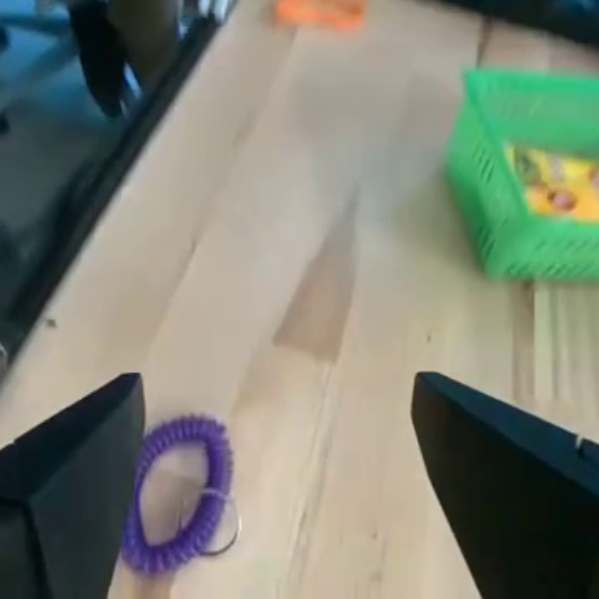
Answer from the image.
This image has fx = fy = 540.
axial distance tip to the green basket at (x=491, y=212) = 18 cm
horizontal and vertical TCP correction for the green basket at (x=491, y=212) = right by 12 cm, up by 0 cm
